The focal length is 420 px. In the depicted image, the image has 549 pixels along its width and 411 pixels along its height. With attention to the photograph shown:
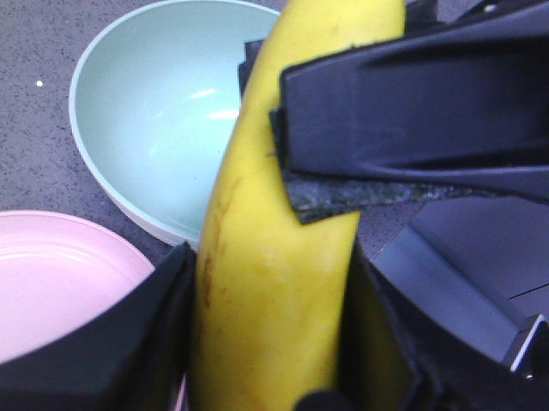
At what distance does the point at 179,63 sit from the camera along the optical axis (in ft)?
1.108

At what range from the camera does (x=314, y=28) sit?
0.104m

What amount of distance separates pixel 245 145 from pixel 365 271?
0.042 m

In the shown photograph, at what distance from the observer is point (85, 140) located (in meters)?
0.238

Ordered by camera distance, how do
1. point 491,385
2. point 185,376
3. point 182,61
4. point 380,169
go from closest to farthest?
point 491,385
point 380,169
point 185,376
point 182,61

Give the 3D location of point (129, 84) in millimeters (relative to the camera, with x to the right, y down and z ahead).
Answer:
(-106, -74, 308)

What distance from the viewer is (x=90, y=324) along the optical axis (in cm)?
7.7

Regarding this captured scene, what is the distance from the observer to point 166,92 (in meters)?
0.342

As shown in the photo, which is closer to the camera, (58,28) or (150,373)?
(150,373)

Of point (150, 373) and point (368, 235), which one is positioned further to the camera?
point (368, 235)

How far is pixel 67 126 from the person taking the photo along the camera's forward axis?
337 millimetres

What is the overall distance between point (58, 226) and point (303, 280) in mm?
233

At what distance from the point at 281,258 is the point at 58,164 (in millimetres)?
280

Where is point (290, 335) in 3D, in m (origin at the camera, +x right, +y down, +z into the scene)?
(0.003, 0.034, 0.097)

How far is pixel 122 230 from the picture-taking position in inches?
12.05

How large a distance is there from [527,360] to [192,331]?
1.328 feet

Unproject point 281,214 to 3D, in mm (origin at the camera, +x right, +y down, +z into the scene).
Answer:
(2, 6, 96)

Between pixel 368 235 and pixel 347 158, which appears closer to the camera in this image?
pixel 347 158

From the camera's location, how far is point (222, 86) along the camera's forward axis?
14.31 inches

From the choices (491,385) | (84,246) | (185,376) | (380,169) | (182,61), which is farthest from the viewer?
(182,61)

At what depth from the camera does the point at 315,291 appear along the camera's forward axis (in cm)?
9.8

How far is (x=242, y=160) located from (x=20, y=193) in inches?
10.46

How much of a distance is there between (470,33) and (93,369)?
0.085 m
